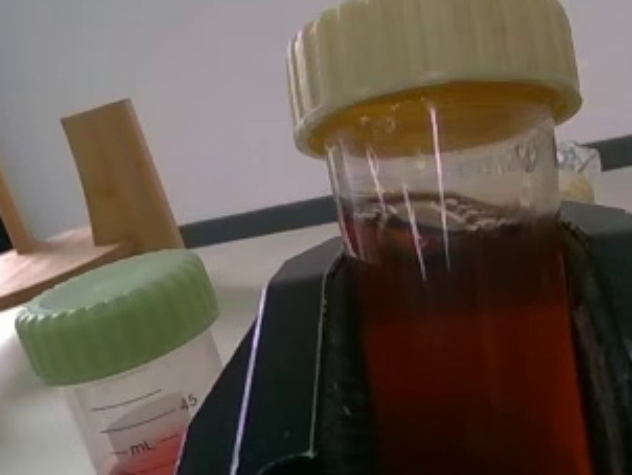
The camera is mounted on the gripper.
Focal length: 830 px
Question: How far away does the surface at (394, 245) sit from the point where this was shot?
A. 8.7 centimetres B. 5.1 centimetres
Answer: A. 8.7 centimetres

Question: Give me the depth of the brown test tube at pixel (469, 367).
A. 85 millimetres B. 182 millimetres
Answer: A. 85 millimetres

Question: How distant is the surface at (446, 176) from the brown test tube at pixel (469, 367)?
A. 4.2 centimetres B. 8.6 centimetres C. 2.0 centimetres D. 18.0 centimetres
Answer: C. 2.0 centimetres

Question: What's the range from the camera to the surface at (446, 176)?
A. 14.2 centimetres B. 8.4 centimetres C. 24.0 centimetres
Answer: B. 8.4 centimetres

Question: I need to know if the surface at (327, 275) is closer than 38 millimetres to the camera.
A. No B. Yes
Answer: A. No

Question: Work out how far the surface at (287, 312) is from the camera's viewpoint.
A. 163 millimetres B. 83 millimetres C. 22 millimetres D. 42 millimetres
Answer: B. 83 millimetres

